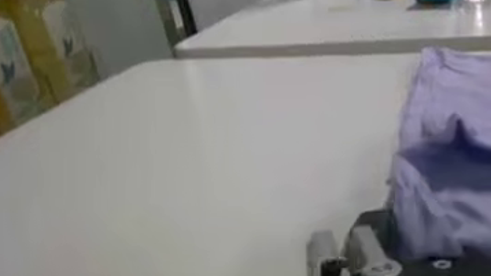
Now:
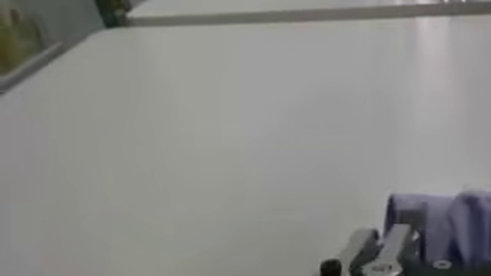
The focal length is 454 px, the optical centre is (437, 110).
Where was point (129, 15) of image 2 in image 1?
[178, 47]
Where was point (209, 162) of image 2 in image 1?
[206, 254]
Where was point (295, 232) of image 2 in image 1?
out of view
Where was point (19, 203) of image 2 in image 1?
out of view
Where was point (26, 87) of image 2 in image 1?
[38, 127]
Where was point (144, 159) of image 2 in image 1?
[124, 242]
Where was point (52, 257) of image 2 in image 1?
out of view
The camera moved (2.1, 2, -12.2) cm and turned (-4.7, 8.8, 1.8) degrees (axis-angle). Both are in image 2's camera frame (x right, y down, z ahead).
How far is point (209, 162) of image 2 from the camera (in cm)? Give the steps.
Match in image 1: (206, 254)
Lens distortion: small
With the camera's turn undone = (206, 254) rotated by (4.7, -8.8, -1.8) degrees = (122, 234)
Disparity in x = 122 - 209 = -87 px
Pixels from centre = 122 - 437 = -315 px
Depth = (focal length · move right - pixels from centre · move ahead) / disparity = (454 · 2.1 - (-315) · (-12.2)) / (-87) = (953.4 - 3843) / (-87) = -2889.6 / (-87) = 33.2 cm
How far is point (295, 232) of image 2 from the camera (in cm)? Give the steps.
Match in image 1: out of view, so can't triangulate
Depth by eye ≈ 27.4 cm
